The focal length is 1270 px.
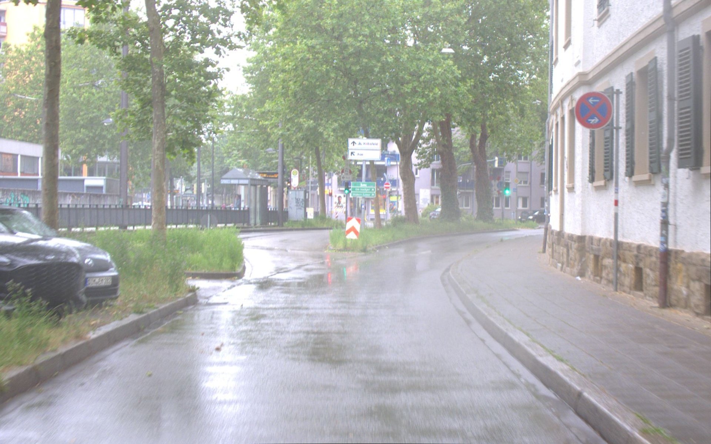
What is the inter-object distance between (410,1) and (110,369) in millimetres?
44441

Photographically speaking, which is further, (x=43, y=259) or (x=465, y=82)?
(x=465, y=82)

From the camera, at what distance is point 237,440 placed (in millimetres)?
7606

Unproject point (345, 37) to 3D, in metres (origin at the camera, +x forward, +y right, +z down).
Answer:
(57.23, -0.34, -8.09)

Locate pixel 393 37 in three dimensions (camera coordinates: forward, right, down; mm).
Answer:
(55054, 1732, -7787)

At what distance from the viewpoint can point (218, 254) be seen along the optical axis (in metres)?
27.3

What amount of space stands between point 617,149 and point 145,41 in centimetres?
1457

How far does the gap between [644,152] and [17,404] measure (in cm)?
1224

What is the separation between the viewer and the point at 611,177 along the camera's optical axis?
22.7 metres

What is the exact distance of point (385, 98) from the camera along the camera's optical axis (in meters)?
55.7

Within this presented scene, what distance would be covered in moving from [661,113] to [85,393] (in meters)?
11.8

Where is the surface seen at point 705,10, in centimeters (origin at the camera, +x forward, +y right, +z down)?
(1501, 417, -243)

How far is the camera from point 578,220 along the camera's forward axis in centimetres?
2622

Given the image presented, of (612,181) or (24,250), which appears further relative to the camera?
(612,181)

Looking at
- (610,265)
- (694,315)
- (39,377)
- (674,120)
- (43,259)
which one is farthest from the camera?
(610,265)

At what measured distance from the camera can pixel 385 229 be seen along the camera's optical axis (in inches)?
2145

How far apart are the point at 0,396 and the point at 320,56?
149ft

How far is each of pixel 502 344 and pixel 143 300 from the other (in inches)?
221

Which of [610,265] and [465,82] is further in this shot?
[465,82]

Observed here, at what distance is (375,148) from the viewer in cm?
5223

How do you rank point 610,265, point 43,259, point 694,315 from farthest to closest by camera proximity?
1. point 610,265
2. point 694,315
3. point 43,259

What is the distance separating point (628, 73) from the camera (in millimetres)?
20471

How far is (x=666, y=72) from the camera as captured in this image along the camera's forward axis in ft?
55.6
